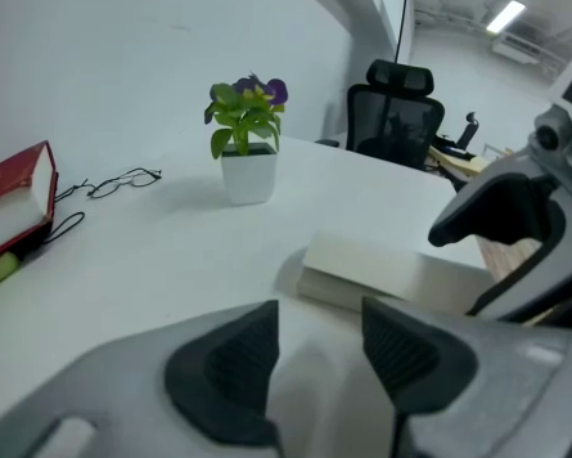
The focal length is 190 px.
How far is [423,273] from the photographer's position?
121 mm

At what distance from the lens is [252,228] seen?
0.211 m

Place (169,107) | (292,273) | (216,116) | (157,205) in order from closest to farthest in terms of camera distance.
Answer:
(292,273)
(216,116)
(157,205)
(169,107)

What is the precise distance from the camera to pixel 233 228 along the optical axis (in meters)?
0.211

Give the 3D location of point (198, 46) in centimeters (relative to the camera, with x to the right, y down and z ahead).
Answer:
(-20.6, -38.5, 30.3)

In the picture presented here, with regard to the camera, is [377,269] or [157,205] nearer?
[377,269]

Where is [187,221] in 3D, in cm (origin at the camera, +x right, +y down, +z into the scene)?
(-11.4, -0.6, 21.4)

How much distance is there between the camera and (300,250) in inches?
7.38

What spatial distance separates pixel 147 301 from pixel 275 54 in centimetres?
69.6

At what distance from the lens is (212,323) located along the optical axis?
0.242ft

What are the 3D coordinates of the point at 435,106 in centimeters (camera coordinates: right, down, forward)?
(71.8, -59.2, 66.2)

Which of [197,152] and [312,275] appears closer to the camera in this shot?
[312,275]

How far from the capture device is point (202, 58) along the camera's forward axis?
326 millimetres

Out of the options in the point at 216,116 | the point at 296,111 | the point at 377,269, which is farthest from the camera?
the point at 296,111

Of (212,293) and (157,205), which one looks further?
(157,205)

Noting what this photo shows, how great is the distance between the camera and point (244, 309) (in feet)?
0.298

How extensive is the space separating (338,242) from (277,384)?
10.3 centimetres

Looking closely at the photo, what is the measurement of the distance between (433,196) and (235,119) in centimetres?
35.2

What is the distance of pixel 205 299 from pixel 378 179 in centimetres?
34.1

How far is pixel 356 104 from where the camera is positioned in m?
0.819

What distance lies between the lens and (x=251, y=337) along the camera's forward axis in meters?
0.077

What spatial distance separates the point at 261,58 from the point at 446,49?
4521 mm

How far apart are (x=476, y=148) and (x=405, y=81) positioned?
3652 millimetres
